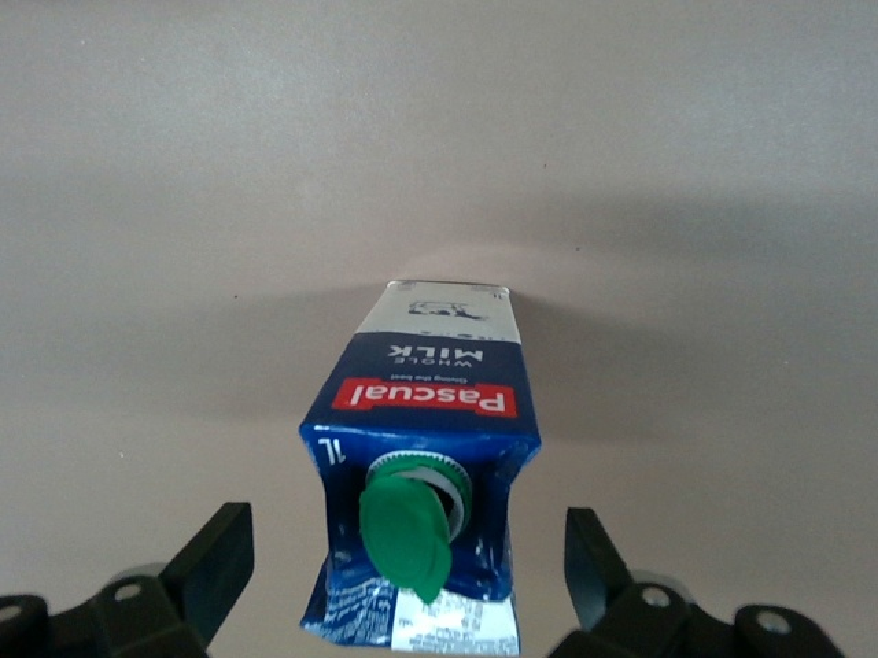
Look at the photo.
Robot, how far are your fingertips from the green round cap?
A: 3.0 cm
B: 1.7 cm
Answer:
A
